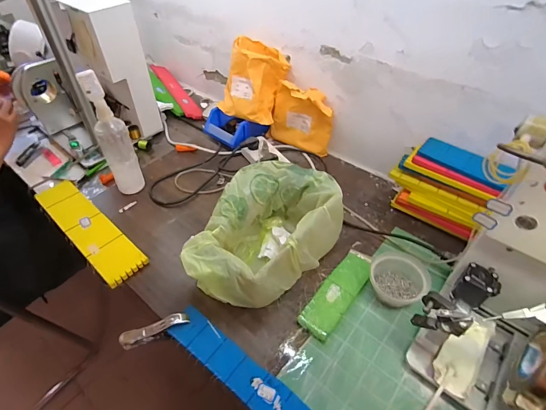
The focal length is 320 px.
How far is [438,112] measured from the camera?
64.1cm

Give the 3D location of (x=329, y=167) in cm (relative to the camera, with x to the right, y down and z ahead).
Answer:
(14.4, -9.7, 82.7)

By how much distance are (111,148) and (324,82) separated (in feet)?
1.675

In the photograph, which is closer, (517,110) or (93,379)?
(517,110)

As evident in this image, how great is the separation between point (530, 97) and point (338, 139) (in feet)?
1.253

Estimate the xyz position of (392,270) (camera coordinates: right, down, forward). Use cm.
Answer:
(22.4, 12.4, 61.7)

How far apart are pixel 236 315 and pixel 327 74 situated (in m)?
0.566

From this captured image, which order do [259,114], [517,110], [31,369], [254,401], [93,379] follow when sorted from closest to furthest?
[254,401] → [517,110] → [259,114] → [93,379] → [31,369]

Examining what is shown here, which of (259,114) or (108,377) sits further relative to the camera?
(108,377)

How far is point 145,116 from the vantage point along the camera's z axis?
0.854 meters

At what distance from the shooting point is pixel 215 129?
2.885ft

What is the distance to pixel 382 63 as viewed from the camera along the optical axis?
2.166 feet

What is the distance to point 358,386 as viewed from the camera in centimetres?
48.9

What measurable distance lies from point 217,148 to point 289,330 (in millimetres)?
516

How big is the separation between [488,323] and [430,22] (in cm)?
51.6

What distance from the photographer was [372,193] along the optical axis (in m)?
0.759

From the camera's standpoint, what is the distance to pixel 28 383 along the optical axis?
117.0cm

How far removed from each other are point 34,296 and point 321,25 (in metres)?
1.001

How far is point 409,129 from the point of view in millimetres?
697

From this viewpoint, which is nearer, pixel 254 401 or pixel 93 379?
pixel 254 401

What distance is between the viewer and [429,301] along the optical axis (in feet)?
1.463

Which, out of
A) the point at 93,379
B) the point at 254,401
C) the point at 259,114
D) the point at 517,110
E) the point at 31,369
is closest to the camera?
the point at 254,401

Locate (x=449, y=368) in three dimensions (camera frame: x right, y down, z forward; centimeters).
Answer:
(25.6, 23.8, 47.9)
